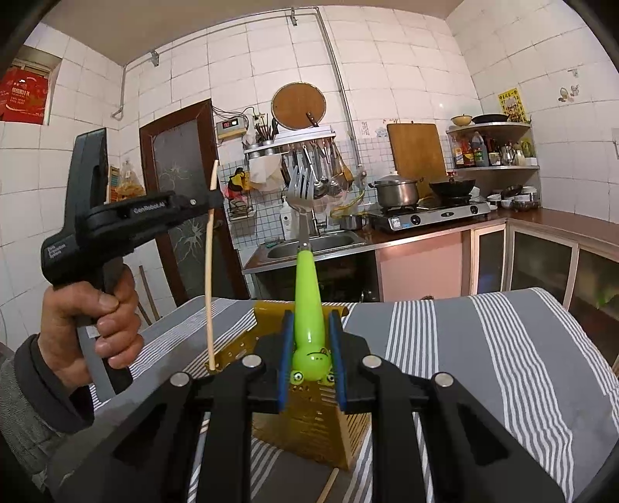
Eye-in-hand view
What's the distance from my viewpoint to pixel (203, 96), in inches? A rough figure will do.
52 inches
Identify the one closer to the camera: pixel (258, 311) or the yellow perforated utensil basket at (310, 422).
The yellow perforated utensil basket at (310, 422)
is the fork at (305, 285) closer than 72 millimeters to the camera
No
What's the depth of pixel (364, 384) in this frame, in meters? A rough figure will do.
0.07 meters
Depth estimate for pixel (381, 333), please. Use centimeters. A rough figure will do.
41 centimeters
